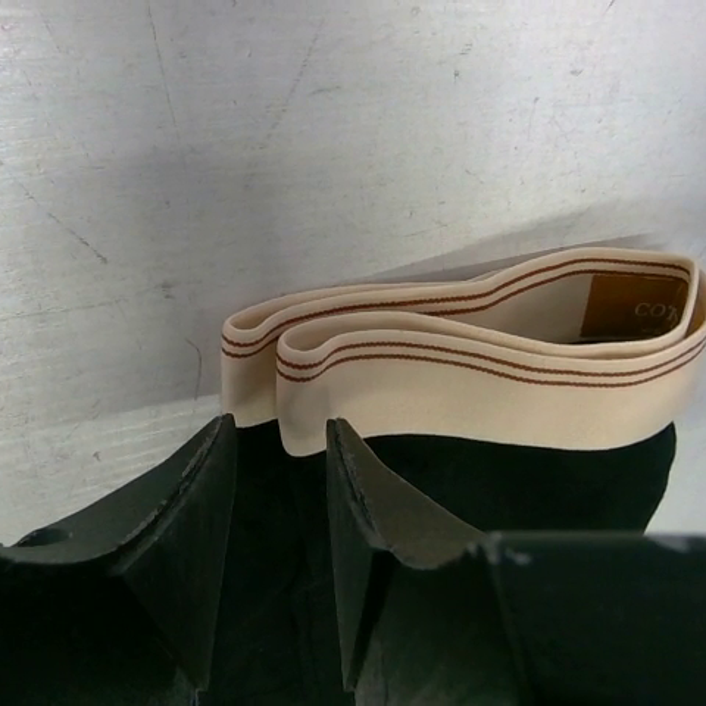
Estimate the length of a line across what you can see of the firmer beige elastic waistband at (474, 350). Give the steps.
Real span: about 12.6 cm
Edges: (223, 356), (705, 346)
Apparent span = sqrt((705 - 223)^2 + (356 - 346)^2) = 482 px
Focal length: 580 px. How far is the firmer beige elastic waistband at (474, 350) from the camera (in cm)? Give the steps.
Depth = focal length * real span / apparent span = 580 * 12.6 / 482 = 15.2 cm
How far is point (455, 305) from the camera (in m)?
0.161
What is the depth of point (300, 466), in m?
0.178
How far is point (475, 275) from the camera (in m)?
0.170
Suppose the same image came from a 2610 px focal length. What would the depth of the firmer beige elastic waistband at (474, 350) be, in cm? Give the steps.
Depth = focal length * real span / apparent span = 2610 * 12.6 / 482 = 68.2 cm
